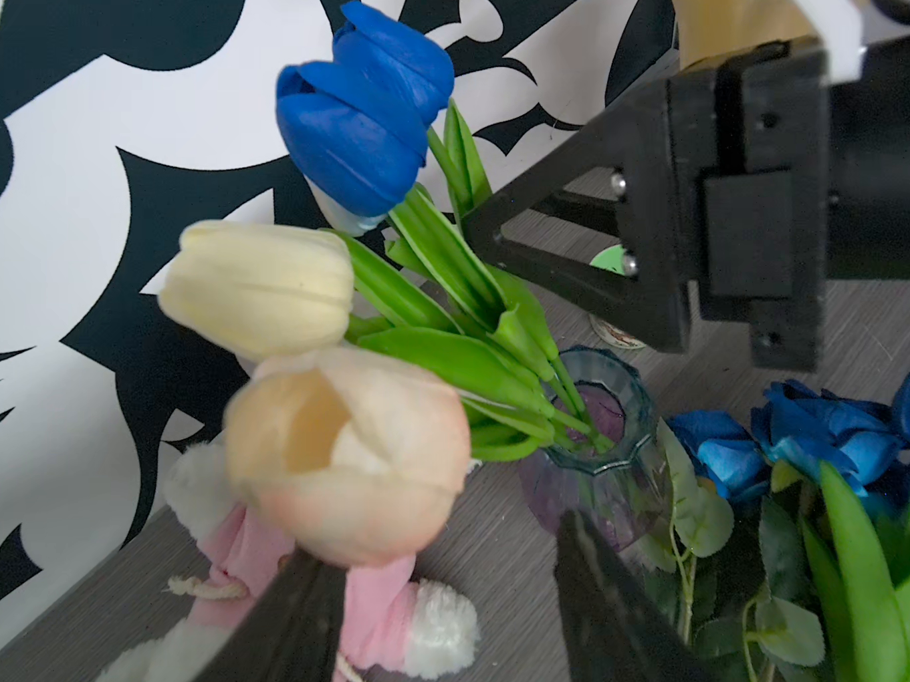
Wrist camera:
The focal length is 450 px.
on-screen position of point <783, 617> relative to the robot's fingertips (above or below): below
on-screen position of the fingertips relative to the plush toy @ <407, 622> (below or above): above
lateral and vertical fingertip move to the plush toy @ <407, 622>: left 2.2 centimetres and down 20.6 centimetres
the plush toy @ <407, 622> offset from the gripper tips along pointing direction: 9.2 centimetres
